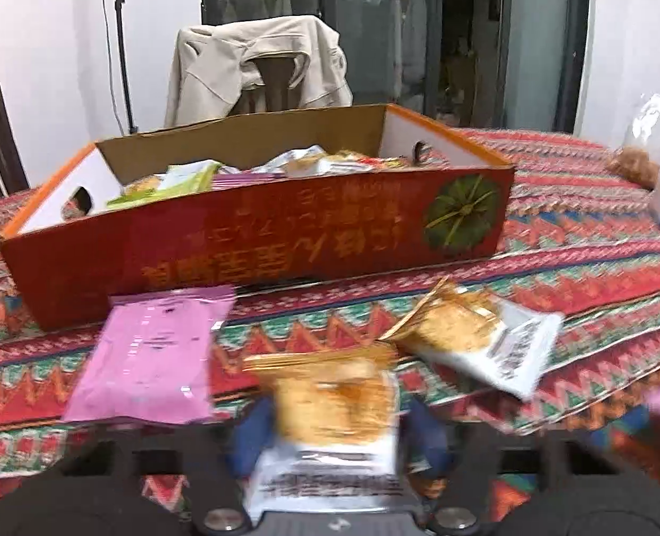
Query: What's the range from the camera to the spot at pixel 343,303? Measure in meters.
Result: 0.225 meters from the camera.
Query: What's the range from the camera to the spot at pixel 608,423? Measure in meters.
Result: 0.144 meters from the camera.
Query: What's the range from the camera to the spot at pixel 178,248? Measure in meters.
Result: 0.203 meters from the camera.
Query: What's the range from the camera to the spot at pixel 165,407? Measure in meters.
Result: 0.143 meters from the camera.
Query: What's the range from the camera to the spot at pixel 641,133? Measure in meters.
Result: 0.446 meters from the camera.
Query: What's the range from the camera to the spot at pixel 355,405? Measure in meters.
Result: 0.133 meters from the camera.
